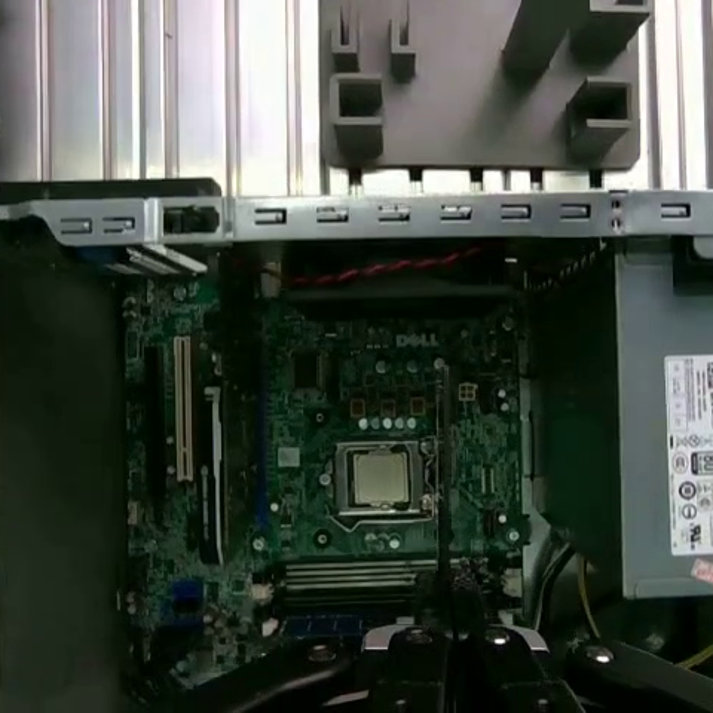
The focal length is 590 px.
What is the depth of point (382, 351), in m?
0.369
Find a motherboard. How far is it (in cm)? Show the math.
Position in the image: (303, 449)
Endpoints: (128, 481), (520, 478)
Span in pixels = √((520 - 128)² + (481 - 478)²) = 392 px
True span ≈ 24.3 cm
Distance = focal length · true span / span in pixels = 590 · 24.3 / 392 = 36.6 cm
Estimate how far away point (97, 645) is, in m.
0.311
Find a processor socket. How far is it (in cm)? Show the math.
Position in the image: (379, 474)
Endpoints: (336, 479), (424, 479)
Span in pixels = 424 - 336 = 88 px
True span ≈ 5.4 cm
Distance = focal length · true span / span in pixels = 590 · 5.4 / 88 = 36.2 cm
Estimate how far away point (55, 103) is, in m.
0.376
